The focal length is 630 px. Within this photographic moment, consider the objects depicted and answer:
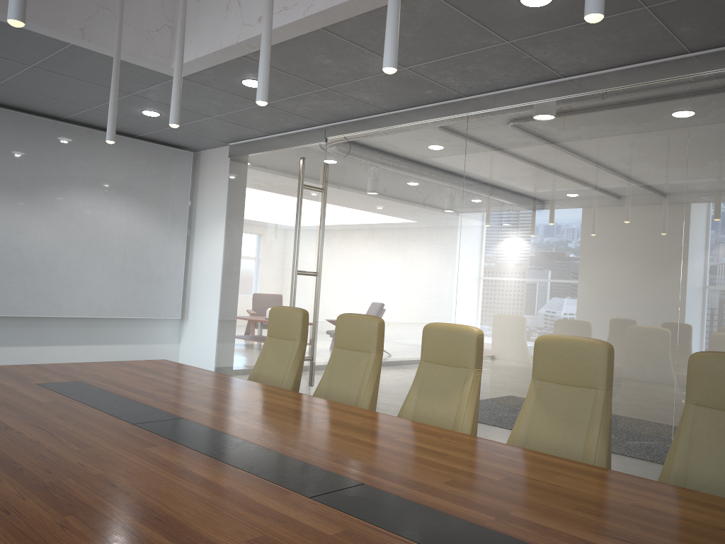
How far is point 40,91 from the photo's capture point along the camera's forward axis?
684 centimetres

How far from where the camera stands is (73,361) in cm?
836

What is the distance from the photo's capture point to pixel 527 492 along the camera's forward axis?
224 cm

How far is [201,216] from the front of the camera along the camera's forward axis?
931 centimetres

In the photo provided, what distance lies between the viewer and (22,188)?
25.1 feet

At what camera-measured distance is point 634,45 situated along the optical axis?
4.61 m

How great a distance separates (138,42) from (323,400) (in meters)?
3.72

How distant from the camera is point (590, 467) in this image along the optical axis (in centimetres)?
266

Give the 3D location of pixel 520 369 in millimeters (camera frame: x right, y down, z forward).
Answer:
(1385, 856, 5519)

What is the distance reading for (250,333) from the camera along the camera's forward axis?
27.0 ft

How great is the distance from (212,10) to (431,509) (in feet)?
15.5

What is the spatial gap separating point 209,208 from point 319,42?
15.5 feet

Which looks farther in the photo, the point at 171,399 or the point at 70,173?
the point at 70,173

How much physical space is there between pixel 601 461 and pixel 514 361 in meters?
2.47

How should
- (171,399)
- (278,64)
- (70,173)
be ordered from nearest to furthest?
(171,399) → (278,64) → (70,173)

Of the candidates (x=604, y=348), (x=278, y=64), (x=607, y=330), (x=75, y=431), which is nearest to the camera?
(x=75, y=431)

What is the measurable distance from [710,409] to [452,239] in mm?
3443

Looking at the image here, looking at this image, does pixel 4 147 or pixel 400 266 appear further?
pixel 4 147

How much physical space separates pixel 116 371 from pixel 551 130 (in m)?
4.02

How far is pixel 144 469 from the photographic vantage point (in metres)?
2.21

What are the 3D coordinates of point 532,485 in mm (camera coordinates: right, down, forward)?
(633, 794, 2336)

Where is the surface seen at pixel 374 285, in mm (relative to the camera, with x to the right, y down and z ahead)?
(134, 149, 6774)

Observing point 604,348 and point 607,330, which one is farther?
point 607,330
